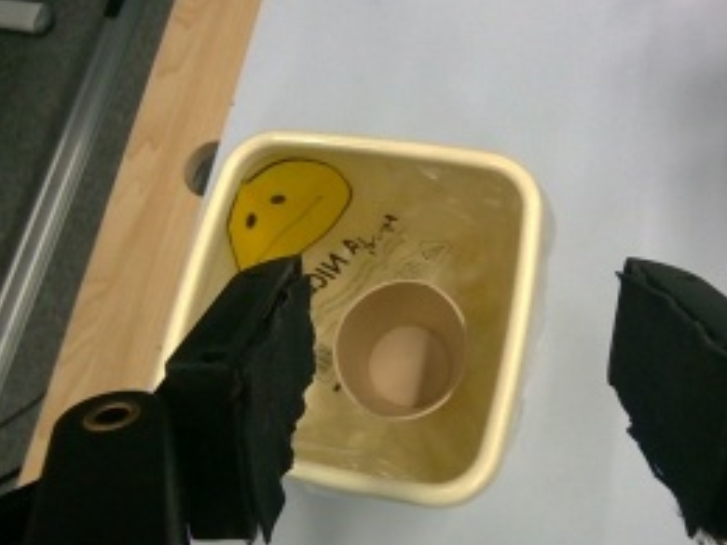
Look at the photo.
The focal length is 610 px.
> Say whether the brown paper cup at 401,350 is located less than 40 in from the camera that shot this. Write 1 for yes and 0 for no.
1
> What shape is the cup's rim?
Round.
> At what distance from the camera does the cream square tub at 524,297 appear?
10.0 in
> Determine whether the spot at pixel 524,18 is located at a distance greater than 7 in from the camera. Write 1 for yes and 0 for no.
1
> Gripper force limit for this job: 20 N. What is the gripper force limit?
The gripper force limit is 20 N.
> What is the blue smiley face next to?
The face is yellow, not blue.
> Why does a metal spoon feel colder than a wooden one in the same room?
Metal conducts heat away from your hand faster than wood does.
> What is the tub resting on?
A white-covered tabletop.
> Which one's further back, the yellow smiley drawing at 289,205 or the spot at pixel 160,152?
the spot at pixel 160,152
